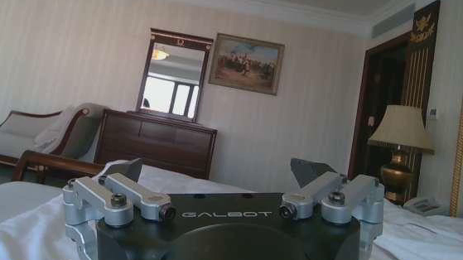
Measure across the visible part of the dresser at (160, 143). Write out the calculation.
True size: about 111.3 cm
Opposite edges: (100, 135), (212, 151)
Size in the image = sqrt((212 - 100)^2 + (151 - 135)^2) = 113 px
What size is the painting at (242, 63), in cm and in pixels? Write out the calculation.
True size: about 78.1 cm
Opposite edges: (213, 58), (280, 70)
Size in the image = sqrt((280 - 213)^2 + (70 - 58)^2) = 68 px
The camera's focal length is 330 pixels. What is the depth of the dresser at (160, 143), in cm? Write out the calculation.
Distance = focal length * true size / size in the image = 330 * 111.3 / 113 = 325.0 cm
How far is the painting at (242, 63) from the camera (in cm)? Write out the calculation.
Distance = focal length * true size / size in the image = 330 * 78.1 / 68 = 379.0 cm
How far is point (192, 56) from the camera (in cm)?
374.2
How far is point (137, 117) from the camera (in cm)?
324.1
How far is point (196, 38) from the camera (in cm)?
371.8
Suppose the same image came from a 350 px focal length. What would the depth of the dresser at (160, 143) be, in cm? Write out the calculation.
Distance = focal length * true size / size in the image = 350 * 111.3 / 113 = 344.7 cm
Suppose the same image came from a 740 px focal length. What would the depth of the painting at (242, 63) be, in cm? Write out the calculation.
Distance = focal length * true size / size in the image = 740 * 78.1 / 68 = 849.9 cm
